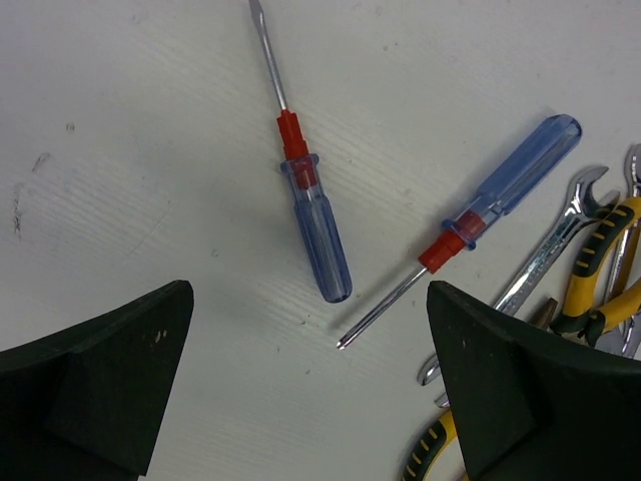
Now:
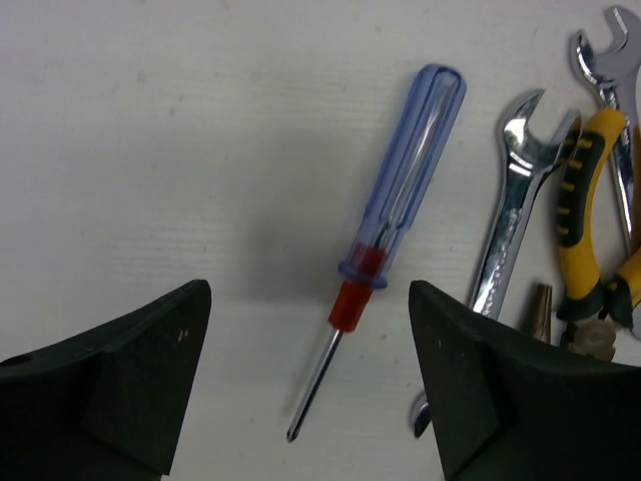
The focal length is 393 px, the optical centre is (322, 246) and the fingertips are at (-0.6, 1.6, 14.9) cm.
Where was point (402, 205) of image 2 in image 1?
[510, 197]
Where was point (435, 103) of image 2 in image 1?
[560, 140]
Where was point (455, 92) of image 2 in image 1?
[572, 140]
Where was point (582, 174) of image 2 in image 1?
[610, 232]
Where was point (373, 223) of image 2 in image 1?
[486, 200]
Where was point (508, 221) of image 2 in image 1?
[554, 242]
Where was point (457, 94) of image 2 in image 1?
[572, 142]
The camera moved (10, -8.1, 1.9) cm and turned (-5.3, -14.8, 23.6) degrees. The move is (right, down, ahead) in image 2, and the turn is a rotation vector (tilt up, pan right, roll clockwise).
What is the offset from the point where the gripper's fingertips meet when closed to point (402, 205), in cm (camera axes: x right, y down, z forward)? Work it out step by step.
In image 1: (510, 197)
Lens distortion: small
With the camera's turn undone = (510, 197) rotated by (5.3, 14.8, -23.6) degrees = (606, 39)
Disparity in x = 606 - 402 = 204 px
Pixels from centre = 606 - 322 = 284 px
Depth = (focal length × move right - pixels from centre × move ahead) / disparity = (393 × 10 - 284 × 1.9) / 204 = (3930 - 539.6) / 204 = 3390.4 / 204 = 16.6 cm
Right of the camera = (x - centre x) × depth / focal length = (402 - 322) × 16.6 / 393 = 3.4 cm
Down from the camera = (y - centre y) × depth / focal length = (205 - 246) × 16.6 / 393 = -1.7 cm
Offset = (right, down, depth) - fingertips = (3.4, -1.7, 16.6) - (-0.6, 1.6, 14.9) = (4.0, -3.3, 1.7) cm
Between the fingers? no
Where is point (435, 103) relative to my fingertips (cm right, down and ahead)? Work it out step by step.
In image 1: (560, 140)
Lens distortion: small
With the camera's turn undone = (560, 140) rotated by (5.3, 14.8, -23.6) degrees = (647, -61)
Disparity in x = 647 - 435 = 212 px
Pixels from centre = 647 - 322 = 325 px
Depth = (focal length × move right - pixels from centre × move ahead) / disparity = (393 × 10 - 325 × 1.9) / 212 = (3930 - 617.5) / 212 = 3312.5 / 212 = 15.6 cm
Right of the camera = (x - centre x) × depth / focal length = (435 - 322) × 15.6 / 393 = 4.5 cm
Down from the camera = (y - centre y) × depth / focal length = (103 - 246) × 15.6 / 393 = -5.7 cm
Offset = (right, down, depth) - fingertips = (4.5, -5.7, 15.6) - (-0.6, 1.6, 14.9) = (5.1, -7.3, 0.7) cm
Between the fingers? no
